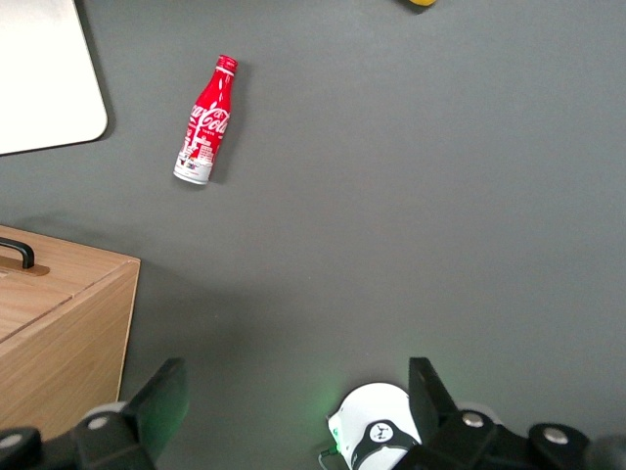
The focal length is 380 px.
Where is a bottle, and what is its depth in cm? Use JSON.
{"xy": [209, 117], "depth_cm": 53.3}
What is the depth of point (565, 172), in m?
0.613
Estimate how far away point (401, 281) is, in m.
0.649
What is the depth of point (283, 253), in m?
0.631
